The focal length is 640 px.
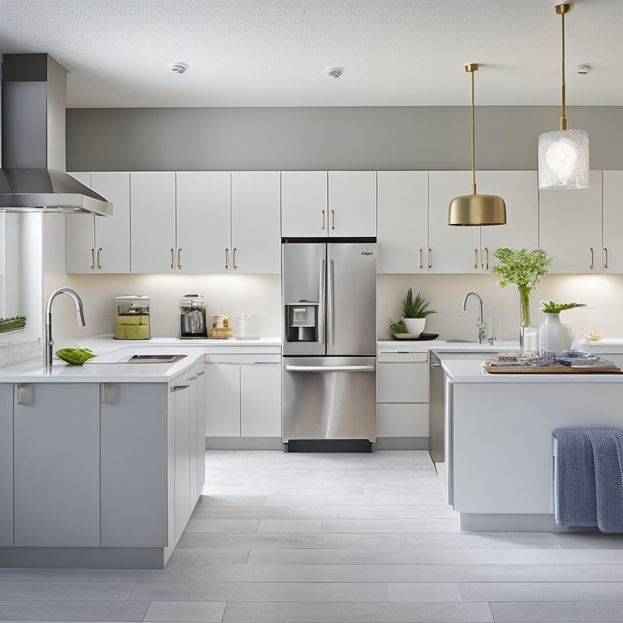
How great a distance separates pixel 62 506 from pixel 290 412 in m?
2.24

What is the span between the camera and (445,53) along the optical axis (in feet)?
13.5

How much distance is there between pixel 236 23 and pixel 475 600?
3177mm

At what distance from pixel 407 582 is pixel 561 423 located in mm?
1183

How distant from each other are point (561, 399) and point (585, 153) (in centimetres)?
128

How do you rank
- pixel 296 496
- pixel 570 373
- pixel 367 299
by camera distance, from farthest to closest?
pixel 367 299, pixel 296 496, pixel 570 373

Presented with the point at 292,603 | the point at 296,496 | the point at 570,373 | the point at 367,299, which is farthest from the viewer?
the point at 367,299

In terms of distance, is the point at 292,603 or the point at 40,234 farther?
the point at 40,234

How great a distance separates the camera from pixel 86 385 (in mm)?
2980

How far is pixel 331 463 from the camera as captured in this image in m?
4.77

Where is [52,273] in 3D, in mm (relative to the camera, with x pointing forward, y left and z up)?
(4637, 1867, 272)

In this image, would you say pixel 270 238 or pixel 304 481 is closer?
pixel 304 481

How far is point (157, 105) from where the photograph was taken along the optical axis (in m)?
5.36

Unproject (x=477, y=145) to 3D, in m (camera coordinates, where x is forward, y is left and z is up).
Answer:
(5.41, -1.39, 1.39)

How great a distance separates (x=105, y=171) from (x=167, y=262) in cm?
99

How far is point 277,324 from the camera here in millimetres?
5602

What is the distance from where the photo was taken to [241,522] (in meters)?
3.58

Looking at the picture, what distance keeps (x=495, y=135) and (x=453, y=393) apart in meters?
2.88

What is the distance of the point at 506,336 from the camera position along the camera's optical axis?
18.1 ft

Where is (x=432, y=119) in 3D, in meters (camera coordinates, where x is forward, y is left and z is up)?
(5.40, -1.02, 1.61)

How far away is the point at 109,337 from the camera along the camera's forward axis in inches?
215

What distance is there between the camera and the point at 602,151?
5.37 meters

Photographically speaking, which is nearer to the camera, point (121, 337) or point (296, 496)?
point (296, 496)
